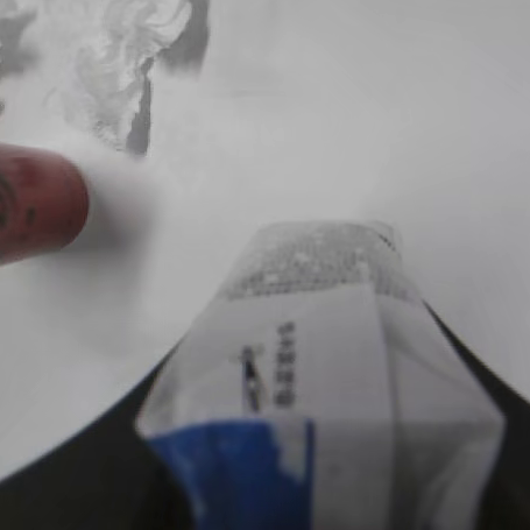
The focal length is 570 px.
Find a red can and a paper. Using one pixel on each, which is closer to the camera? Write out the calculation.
Red can: pixel (7, 210), depth ≈ 21.2 cm
Paper: pixel (113, 41), depth ≈ 28.2 cm
Comparison: 21.2 < 28.2
Closer: red can
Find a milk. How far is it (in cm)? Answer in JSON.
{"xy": [322, 403], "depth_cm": 6.0}
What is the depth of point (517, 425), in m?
0.07
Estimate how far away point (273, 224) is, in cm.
31.1
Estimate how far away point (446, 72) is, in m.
0.31
